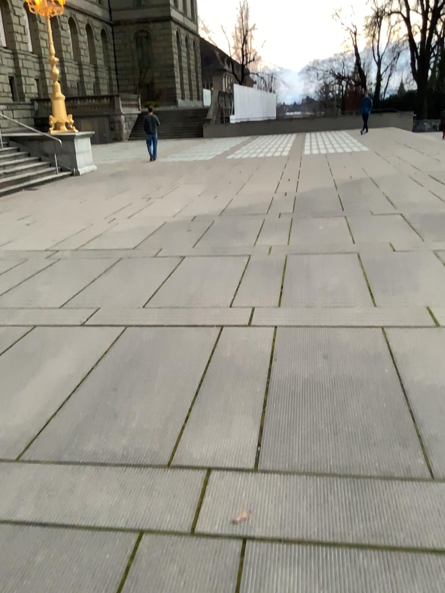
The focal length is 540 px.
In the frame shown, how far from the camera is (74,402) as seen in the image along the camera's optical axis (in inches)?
120

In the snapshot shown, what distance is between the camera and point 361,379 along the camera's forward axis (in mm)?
3132

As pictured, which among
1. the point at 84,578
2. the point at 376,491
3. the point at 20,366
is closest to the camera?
the point at 84,578

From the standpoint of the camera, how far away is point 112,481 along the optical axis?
2.36 meters

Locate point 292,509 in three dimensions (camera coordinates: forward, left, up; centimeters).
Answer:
(213, -27, -84)

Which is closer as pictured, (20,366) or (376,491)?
(376,491)

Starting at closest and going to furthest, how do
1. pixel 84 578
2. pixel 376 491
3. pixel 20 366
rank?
1. pixel 84 578
2. pixel 376 491
3. pixel 20 366

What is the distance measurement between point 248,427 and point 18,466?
110 centimetres

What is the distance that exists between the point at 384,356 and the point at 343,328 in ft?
1.62

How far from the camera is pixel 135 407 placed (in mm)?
2950

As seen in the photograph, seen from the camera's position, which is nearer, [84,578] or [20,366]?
[84,578]

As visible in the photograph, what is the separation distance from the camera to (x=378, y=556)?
1.90m

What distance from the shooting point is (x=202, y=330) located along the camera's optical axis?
395cm

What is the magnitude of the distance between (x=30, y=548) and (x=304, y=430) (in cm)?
132

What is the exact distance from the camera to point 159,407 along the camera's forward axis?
294 centimetres

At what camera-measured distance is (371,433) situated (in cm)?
262

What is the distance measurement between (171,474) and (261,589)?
28.3 inches

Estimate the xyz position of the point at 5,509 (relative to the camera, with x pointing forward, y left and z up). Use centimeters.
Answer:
(221, 89, -88)

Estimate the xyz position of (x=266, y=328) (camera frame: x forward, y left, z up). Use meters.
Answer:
(3.92, -0.32, -0.23)

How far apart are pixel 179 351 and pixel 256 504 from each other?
5.25ft

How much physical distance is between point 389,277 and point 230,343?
5.98 feet

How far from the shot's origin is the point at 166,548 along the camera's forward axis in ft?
6.50
